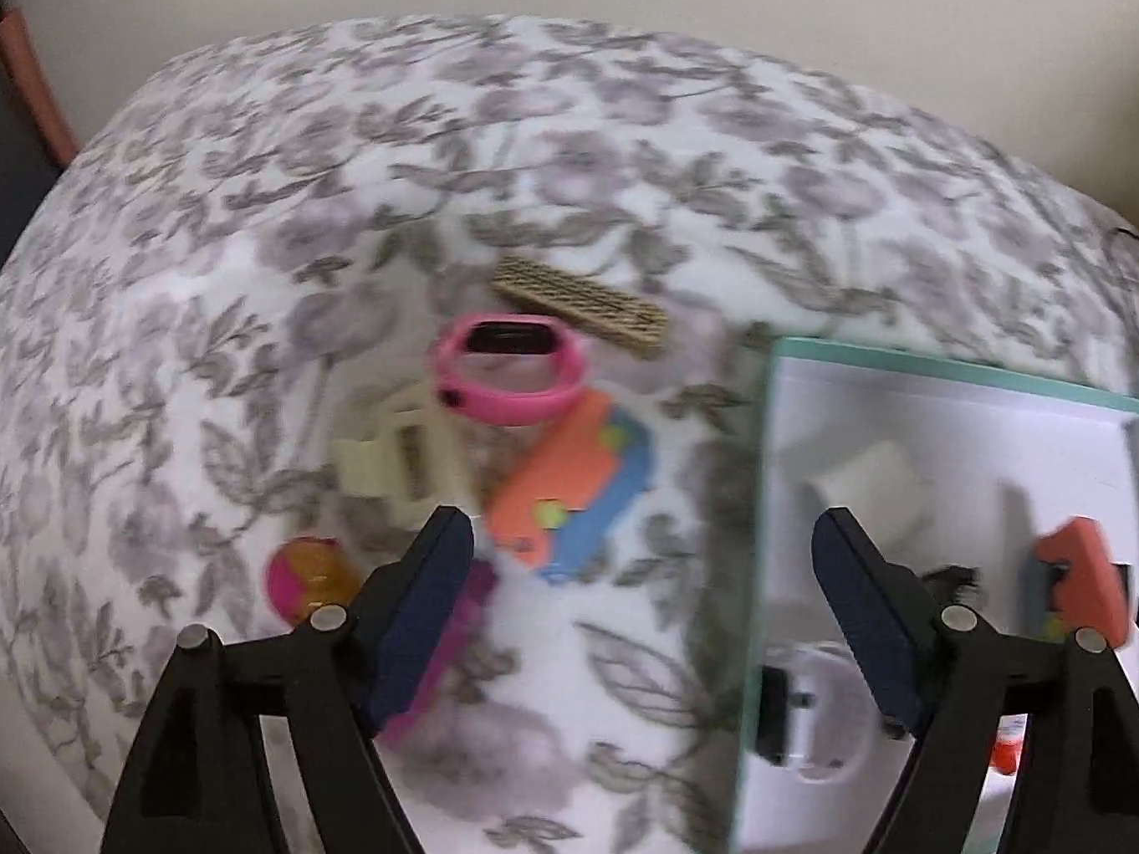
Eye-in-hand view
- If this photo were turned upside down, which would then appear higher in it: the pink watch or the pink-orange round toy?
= the pink-orange round toy
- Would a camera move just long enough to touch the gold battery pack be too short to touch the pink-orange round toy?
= no
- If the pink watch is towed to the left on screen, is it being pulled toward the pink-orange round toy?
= yes
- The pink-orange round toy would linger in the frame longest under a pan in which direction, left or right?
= left
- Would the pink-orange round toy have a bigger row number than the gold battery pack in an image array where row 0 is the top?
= yes
